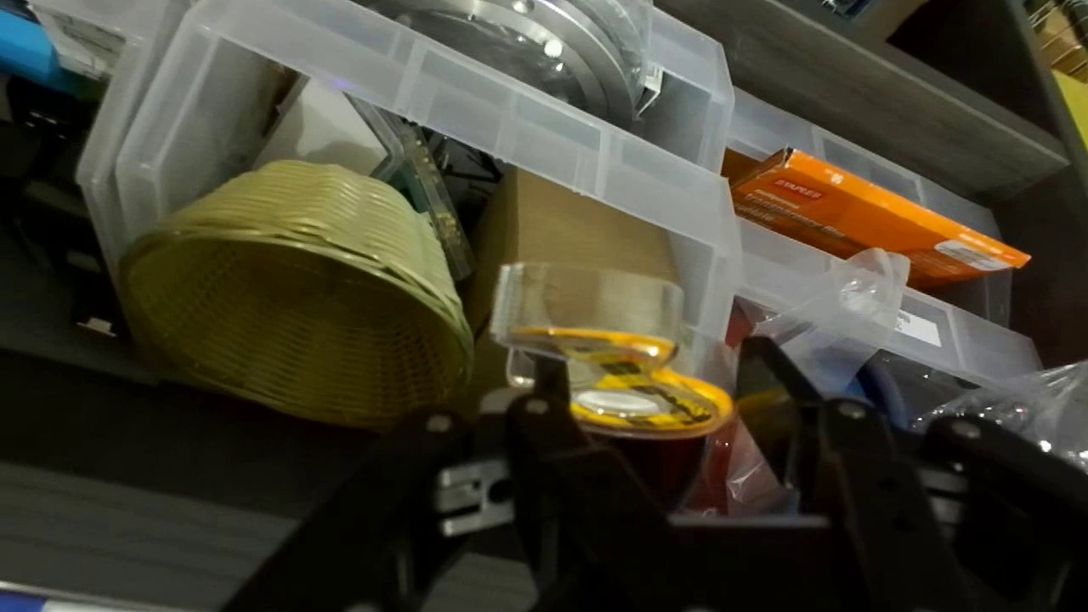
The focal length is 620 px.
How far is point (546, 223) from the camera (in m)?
0.329
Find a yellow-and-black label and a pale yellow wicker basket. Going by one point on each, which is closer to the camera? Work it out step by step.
Yellow-and-black label: pixel (646, 403), depth ≈ 16.4 cm
Pale yellow wicker basket: pixel (297, 290), depth ≈ 38.8 cm
Depths: 16.4 < 38.8
Closer: yellow-and-black label
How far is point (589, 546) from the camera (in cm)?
8.2
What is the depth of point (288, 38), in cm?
26.8
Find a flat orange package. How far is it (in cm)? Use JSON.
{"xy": [867, 216], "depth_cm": 44.8}
